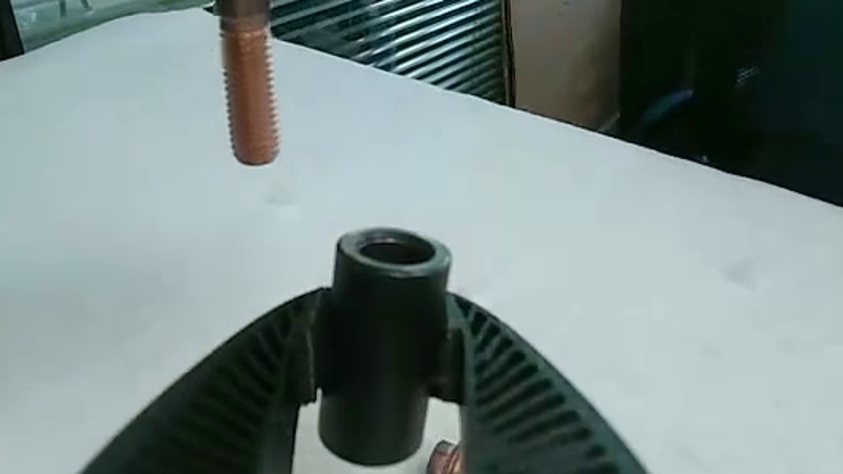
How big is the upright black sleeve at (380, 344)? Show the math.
Actual size ~ 4.1 cm
Endpoints: (357, 464), (402, 231)
Apparent size = sqrt((402 - 357)**2 + (464 - 231)**2) = 237 px
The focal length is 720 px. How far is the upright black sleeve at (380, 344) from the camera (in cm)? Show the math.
Depth = focal length * actual size / apparent size = 720 * 4.1 / 237 = 12.5 cm
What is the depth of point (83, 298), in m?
0.365
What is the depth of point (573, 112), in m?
1.678
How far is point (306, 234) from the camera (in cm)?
41.1
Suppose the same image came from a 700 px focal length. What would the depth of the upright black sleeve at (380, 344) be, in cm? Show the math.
Depth = focal length * actual size / apparent size = 700 * 4.1 / 237 = 12.1 cm
